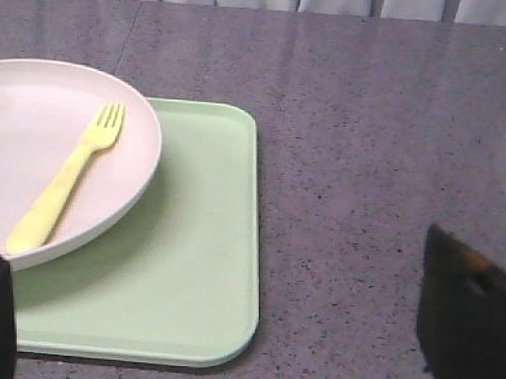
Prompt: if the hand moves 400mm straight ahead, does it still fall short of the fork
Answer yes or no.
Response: no

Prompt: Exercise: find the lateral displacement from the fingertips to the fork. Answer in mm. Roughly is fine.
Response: left by 114mm

